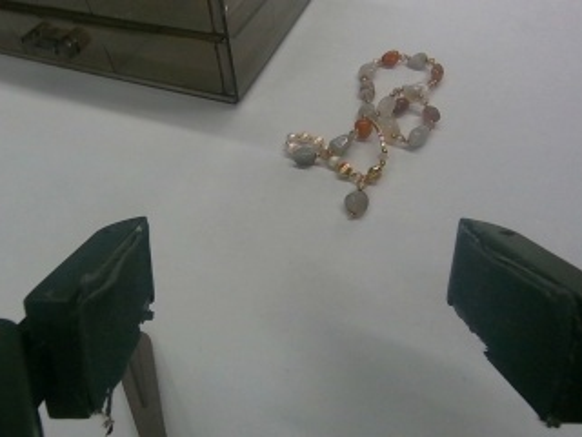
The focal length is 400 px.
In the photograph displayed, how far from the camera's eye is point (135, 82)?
0.725 feet

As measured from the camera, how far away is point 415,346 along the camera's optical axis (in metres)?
0.135

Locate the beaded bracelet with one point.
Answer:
(377, 128)

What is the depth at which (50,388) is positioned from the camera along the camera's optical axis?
6.1 centimetres

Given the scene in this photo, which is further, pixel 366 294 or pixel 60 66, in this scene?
pixel 60 66

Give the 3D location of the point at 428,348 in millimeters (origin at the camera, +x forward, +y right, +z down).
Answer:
(135, 46, 43)

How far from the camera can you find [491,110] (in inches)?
7.76

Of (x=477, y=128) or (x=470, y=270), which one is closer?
(x=470, y=270)

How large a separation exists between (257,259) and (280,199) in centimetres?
3.1

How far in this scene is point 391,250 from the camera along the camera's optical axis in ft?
0.511

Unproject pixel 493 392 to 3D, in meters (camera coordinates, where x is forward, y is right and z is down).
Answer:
(0.126, 0.063, 0.054)

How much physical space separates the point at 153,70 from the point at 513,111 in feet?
0.605

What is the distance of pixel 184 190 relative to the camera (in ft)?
0.578

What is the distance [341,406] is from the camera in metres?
0.125

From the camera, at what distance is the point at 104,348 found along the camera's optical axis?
0.219 feet

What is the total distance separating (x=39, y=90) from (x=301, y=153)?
166 mm

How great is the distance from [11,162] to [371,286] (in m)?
0.184

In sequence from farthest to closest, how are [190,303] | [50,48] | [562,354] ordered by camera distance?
[50,48] → [190,303] → [562,354]
